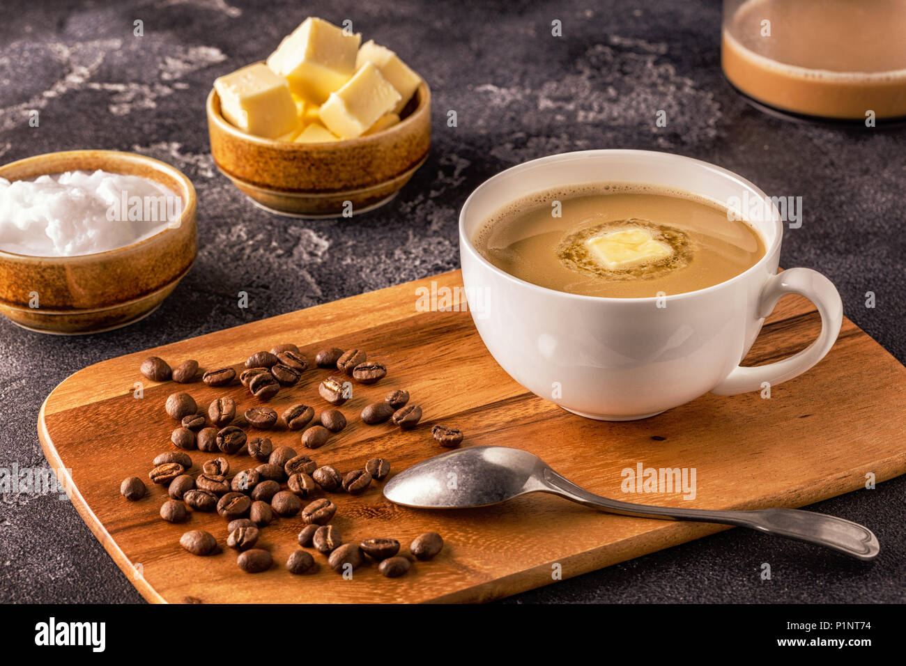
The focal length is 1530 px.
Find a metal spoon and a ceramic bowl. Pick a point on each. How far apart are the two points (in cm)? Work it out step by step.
Metal spoon: pixel (536, 476), depth ~ 46.4 cm
Ceramic bowl: pixel (323, 164), depth ~ 61.5 cm
Gap across the image ~ 13.6 cm
Depth gap = 61.5 - 46.4 = 15.1 cm
Distance = sqrt(gap across the image**2 + depth gap**2) = sqrt(13.6**2 + 15.1**2) = 20.3 cm
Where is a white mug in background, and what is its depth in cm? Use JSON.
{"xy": [636, 330], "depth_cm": 45.2}
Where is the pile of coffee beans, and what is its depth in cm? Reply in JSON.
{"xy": [277, 466], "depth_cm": 47.7}
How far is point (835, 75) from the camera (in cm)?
67.7
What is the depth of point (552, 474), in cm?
46.6
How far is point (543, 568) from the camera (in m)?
0.446
